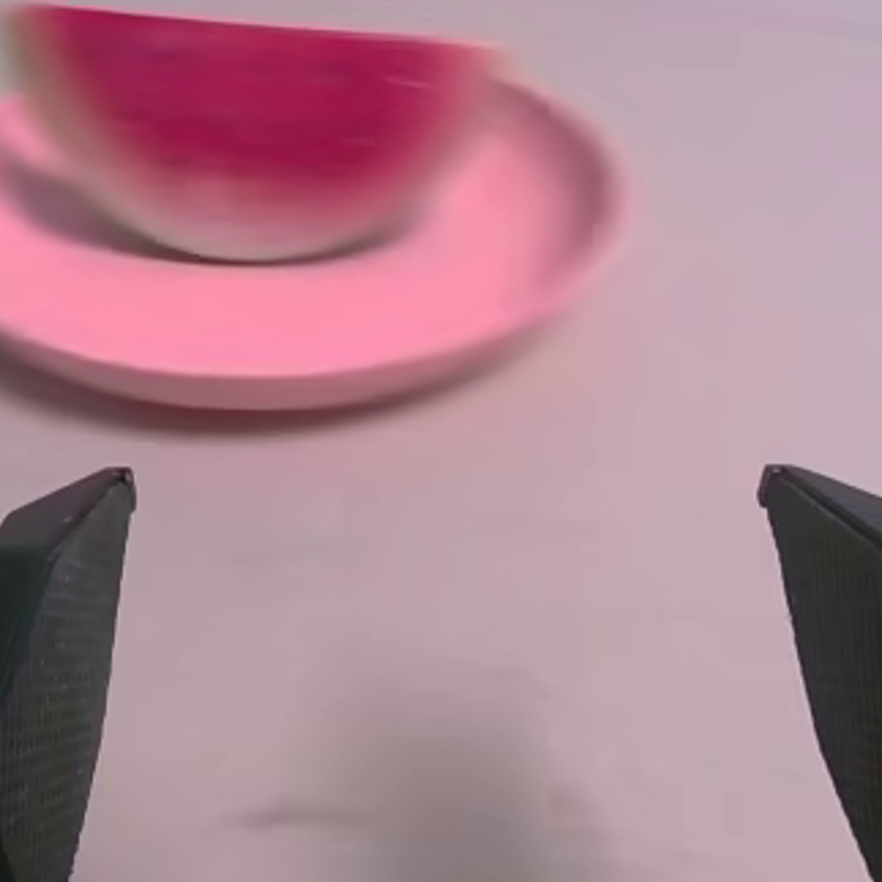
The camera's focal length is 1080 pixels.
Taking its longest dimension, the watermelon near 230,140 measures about 11 cm.
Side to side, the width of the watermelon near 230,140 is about 6 cm.
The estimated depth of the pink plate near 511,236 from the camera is 32 cm.
